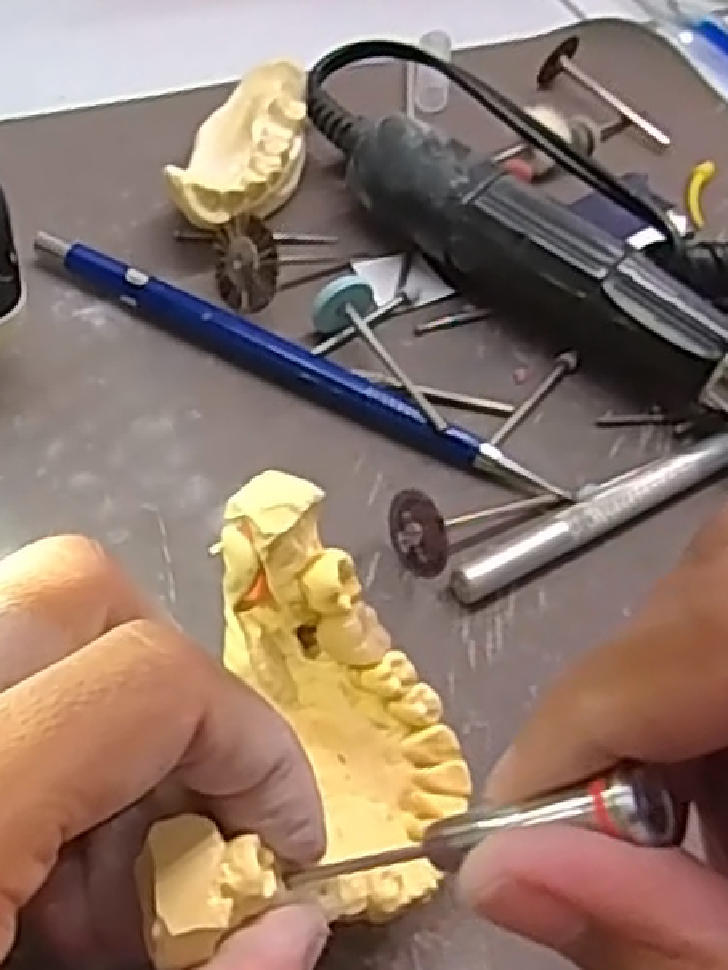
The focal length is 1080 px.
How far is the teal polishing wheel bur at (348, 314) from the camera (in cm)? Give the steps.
Edges: (352, 272), (440, 433)
Physical size across the line of sight ≈ 4.4 cm
Apparent size = √((440 - 352)² + (433 - 272)²) = 183 px
Distance from the camera = focal length · physical size / apparent size = 1080 · 4.4 / 183 = 26.0 cm
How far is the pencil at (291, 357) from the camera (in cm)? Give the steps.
Edges: (33, 240), (549, 494)
Physical size across the line of sight ≈ 13.8 cm
Apparent size = √((549 - 33)² + (494 - 240)²) = 575 px
Distance from the camera = focal length · physical size / apparent size = 1080 · 13.8 / 575 = 25.9 cm
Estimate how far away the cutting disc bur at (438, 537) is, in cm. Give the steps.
Edges: (394, 496), (563, 501)
Physical size across the line of sight ≈ 3.7 cm
Apparent size = √((563 - 394)² + (501 - 496)²) = 169 px
Distance from the camera = focal length · physical size / apparent size = 1080 · 3.7 / 169 = 23.6 cm
